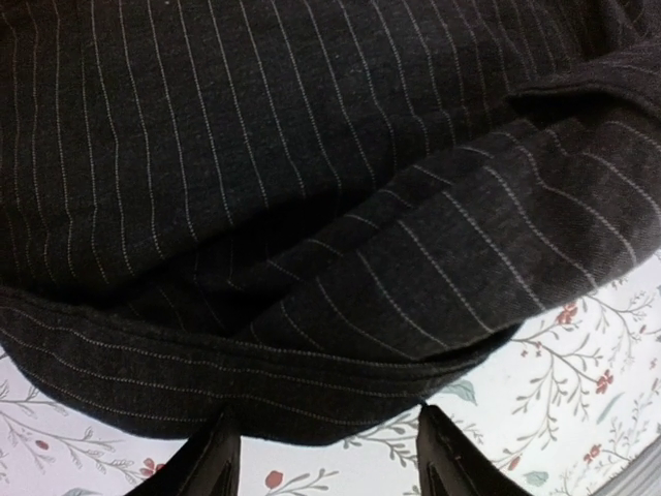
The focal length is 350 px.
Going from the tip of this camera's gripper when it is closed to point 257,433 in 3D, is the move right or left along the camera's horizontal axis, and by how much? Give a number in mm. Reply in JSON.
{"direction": "left", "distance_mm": 21}

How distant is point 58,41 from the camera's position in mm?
97

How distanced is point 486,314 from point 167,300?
9.8 cm

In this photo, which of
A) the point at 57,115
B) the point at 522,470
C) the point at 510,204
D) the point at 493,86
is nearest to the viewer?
the point at 510,204

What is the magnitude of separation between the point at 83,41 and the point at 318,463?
0.20m

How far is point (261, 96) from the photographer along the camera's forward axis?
0.368 ft

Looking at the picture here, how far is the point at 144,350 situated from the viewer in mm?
80

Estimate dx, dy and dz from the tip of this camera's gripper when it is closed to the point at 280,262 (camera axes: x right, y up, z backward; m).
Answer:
(-0.014, 0.046, -0.010)

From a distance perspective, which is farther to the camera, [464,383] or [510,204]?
[464,383]

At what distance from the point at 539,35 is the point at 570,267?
0.13 meters

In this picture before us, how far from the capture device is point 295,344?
0.08 meters

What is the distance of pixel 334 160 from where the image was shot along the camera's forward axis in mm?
118

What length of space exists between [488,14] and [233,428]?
7.25 inches

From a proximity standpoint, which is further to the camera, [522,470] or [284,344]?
[522,470]

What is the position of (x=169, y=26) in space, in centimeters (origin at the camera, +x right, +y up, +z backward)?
(-5.8, 8.0, -10.4)

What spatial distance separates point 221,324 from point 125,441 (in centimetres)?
8.1

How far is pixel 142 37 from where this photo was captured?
103 millimetres

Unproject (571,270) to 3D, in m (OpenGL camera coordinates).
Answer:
(0.058, -0.006, -0.070)

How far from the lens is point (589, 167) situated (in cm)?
7.0

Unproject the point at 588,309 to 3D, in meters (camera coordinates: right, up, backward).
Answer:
(0.141, -0.036, -0.153)

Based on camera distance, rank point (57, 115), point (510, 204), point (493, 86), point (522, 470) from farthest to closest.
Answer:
point (522, 470), point (493, 86), point (57, 115), point (510, 204)

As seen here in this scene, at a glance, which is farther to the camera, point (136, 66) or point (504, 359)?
point (504, 359)

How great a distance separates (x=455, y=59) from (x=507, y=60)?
2.8 cm

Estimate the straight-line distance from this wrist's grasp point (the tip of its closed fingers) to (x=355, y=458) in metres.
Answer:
0.06

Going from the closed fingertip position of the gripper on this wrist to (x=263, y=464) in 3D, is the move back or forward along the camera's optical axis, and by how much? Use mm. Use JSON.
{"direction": "forward", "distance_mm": 36}

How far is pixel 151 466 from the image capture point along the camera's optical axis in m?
0.12

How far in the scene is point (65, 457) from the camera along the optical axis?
11.5 cm
